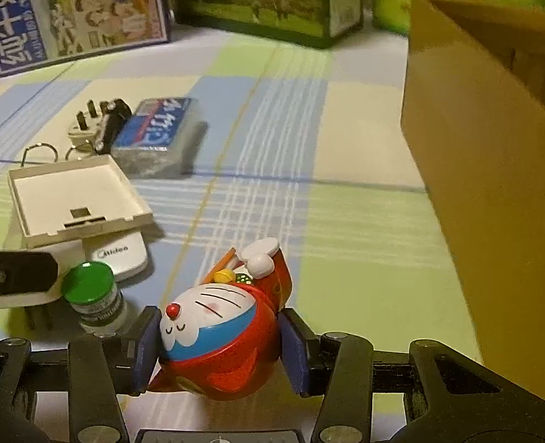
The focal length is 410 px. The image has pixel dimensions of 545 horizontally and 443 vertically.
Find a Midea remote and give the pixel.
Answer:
[115, 258]

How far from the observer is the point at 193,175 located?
12.70 inches

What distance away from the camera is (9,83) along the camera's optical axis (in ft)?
1.617

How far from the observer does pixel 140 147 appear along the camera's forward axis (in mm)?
305

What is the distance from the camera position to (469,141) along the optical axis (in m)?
0.213

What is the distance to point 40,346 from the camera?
0.678 feet

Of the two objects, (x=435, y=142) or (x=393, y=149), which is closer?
(x=435, y=142)

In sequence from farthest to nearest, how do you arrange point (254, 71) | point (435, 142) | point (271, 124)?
point (254, 71) → point (271, 124) → point (435, 142)

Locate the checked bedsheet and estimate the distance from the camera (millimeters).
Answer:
[331, 222], 280 millimeters

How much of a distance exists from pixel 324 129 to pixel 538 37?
0.723ft

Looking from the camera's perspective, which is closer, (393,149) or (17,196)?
(17,196)

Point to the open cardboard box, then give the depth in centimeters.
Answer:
(523, 222), 15.8 centimeters

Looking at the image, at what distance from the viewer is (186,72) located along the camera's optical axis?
464 millimetres

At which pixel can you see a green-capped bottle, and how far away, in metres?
(96, 297), 0.199 metres

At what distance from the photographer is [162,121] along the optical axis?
1.060 ft

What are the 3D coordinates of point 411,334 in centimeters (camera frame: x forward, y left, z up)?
(21.5, -7.8, -6.2)

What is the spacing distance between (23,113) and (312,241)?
385mm

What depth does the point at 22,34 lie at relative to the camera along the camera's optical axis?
0.472 m

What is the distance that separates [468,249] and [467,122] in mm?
72

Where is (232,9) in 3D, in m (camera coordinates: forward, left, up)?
(0.525, 0.049, 0.298)

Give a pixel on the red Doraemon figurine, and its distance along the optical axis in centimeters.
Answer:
(220, 333), 11.6 centimeters

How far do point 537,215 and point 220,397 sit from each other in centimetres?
14.0
